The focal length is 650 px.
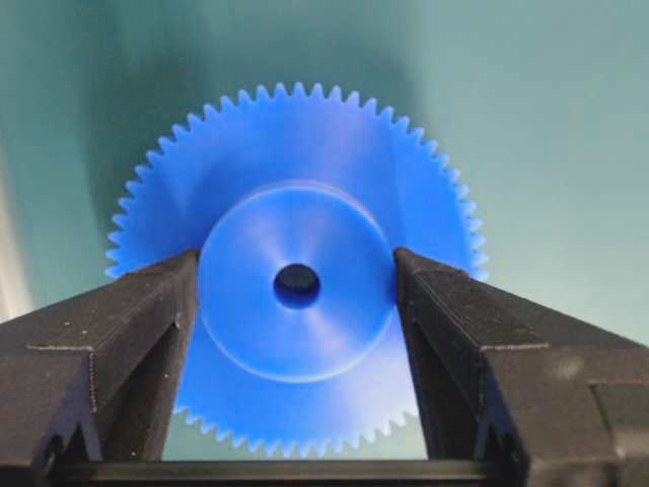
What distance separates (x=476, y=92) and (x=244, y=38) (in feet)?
0.246

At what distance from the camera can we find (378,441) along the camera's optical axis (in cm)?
21.9

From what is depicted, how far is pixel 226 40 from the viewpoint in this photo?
0.664 feet

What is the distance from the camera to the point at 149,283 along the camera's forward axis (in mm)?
134

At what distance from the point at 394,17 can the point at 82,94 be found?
10.2cm

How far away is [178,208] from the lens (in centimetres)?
17.2

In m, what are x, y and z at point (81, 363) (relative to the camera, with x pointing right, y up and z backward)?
(-0.034, -0.018, -0.095)

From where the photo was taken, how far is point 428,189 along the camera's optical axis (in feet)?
0.566

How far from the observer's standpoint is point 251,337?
0.538 feet

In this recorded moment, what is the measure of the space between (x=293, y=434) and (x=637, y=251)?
0.126 m

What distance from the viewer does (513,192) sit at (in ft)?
0.682

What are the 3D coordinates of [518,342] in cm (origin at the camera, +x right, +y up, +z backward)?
(3.2, -1.6, -10.0)

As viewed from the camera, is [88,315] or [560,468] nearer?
[560,468]

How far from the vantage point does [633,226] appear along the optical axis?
0.209 meters

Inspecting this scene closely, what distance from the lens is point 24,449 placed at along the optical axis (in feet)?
0.257

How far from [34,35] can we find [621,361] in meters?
0.191

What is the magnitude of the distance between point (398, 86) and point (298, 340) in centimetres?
8.9

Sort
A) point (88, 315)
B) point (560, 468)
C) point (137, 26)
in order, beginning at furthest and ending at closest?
1. point (137, 26)
2. point (88, 315)
3. point (560, 468)

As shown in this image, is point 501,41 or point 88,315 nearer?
point 88,315

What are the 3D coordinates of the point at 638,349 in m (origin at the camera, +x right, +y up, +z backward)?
(0.049, -0.017, -0.097)

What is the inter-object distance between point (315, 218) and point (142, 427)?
6.2 cm

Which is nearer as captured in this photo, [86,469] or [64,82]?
[86,469]

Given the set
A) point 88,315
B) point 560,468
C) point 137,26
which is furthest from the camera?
point 137,26
